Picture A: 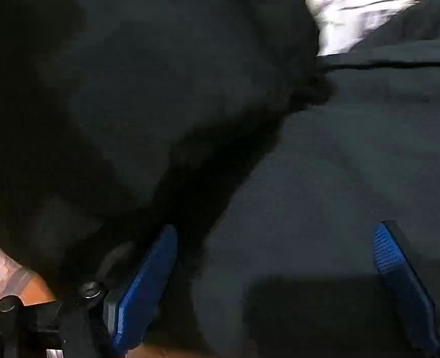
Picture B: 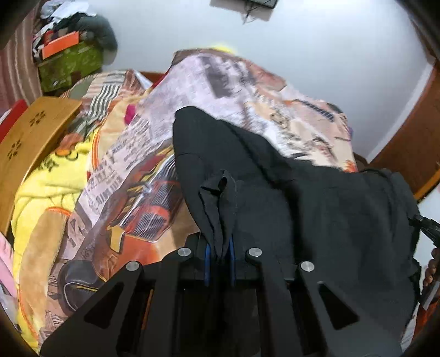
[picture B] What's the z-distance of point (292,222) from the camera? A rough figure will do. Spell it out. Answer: Eighteen centimetres.
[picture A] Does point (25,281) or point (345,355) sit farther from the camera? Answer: Point (25,281).
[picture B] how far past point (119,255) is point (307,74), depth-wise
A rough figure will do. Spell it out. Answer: Eighty-four centimetres.
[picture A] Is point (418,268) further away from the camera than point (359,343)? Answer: No.
